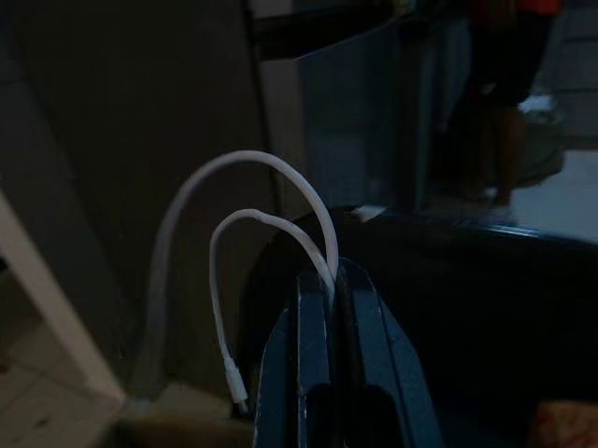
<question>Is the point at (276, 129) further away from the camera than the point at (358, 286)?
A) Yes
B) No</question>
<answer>A</answer>
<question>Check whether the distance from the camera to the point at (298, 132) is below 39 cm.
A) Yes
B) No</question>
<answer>B</answer>
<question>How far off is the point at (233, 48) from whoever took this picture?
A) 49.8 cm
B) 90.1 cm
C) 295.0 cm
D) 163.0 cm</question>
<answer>A</answer>
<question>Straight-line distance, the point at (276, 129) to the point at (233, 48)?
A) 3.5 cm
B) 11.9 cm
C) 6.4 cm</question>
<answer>B</answer>
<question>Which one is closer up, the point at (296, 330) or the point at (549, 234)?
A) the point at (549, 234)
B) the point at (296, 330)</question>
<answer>B</answer>
